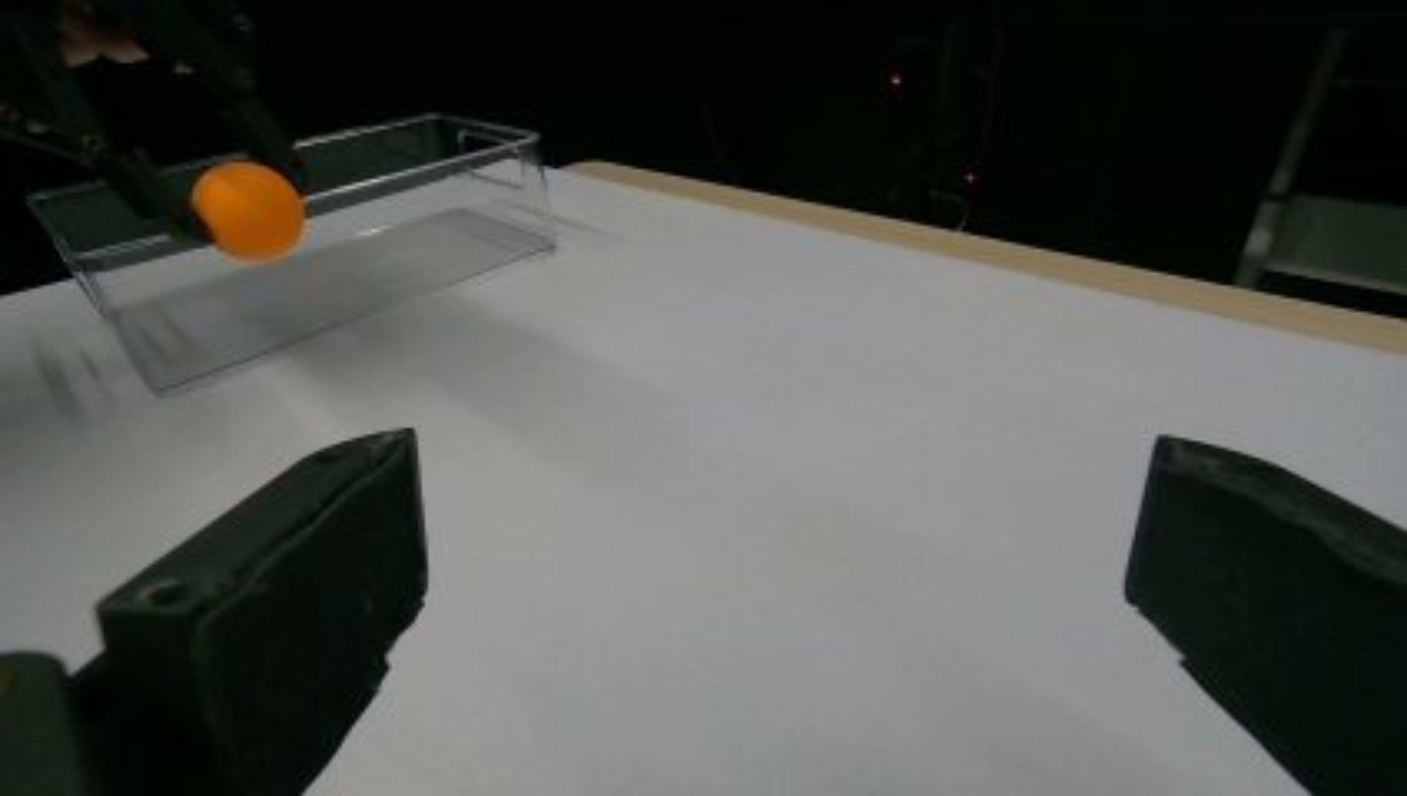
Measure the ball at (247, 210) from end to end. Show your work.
True size ≈ 3.9 cm
Edge pixels: (214, 244), (282, 176)
Size in pixels = √((282 - 214)² + (244 - 176)²) = 96 px
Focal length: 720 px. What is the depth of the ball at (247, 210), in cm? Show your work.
Depth = focal length × true size / size in pixels = 720 × 3.9 / 96 = 29.2 cm
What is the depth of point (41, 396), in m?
0.383
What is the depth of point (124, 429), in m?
0.345
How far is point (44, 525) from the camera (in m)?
0.285
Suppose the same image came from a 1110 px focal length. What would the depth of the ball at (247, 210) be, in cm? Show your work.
Depth = focal length × true size / size in pixels = 1110 × 3.9 / 96 = 45.1 cm
